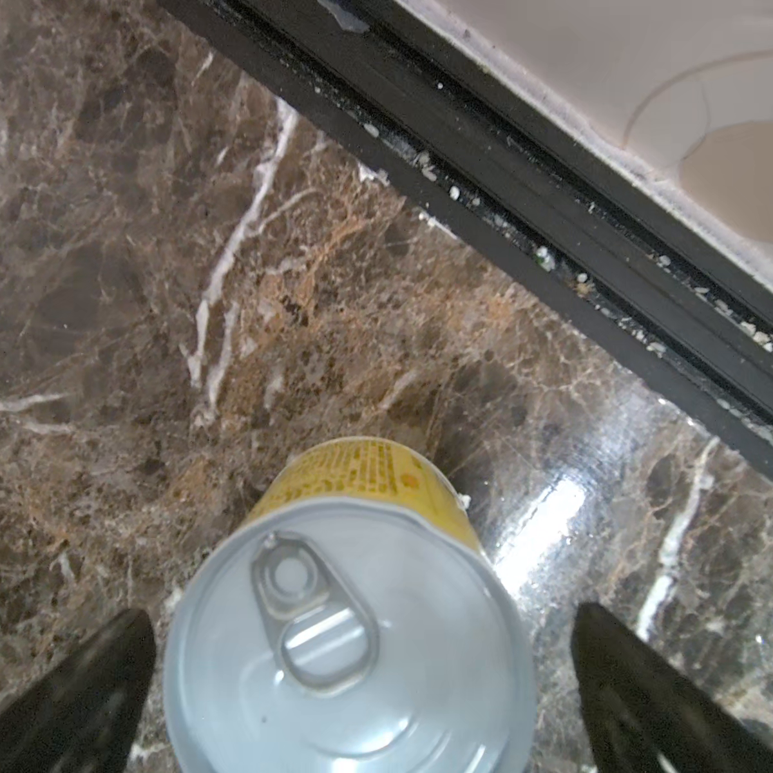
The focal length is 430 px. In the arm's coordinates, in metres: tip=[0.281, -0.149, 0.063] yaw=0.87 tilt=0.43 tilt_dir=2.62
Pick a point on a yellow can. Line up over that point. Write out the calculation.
Yellow can: pixel (344, 670)
Spot straight below the gripper: (356, 630)
Gap right in the image ≈ -0.002 m
Gap up in the image ≈ -0.006 m
Image right, in the arm's axes = (cos(yaw), sin(yaw)) = (cos(0.87), sin(0.87)) = (0.645, 0.764)
Image up, in the arm's axes = (-sin(yaw), cos(yaw)) = (-0.764, 0.645)
Move = gap right * image right + gap up * image up = -0.002 * (0.645, 0.764) + (-0.006) * (-0.764, 0.645) = (0.003, -0.005) m
Target = tip + move = (0.281, -0.149) + (0.003, -0.005) = (0.284, -0.154) m
Length of the move = sqrt(0.003^2 + (-0.005)^2) = 0.006 m
Lined up already (within 0.02 m)? 0.006 < 0.02, so yes
